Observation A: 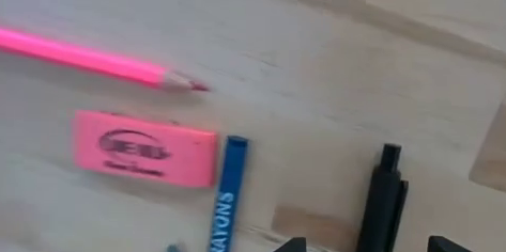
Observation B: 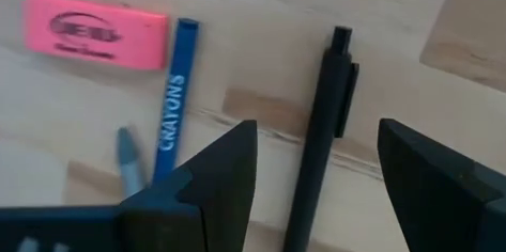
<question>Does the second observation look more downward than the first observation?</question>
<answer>Yes</answer>
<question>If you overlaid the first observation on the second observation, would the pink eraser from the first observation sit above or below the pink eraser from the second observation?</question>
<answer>Below</answer>
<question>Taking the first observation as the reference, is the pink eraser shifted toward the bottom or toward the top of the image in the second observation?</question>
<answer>Toward the top</answer>
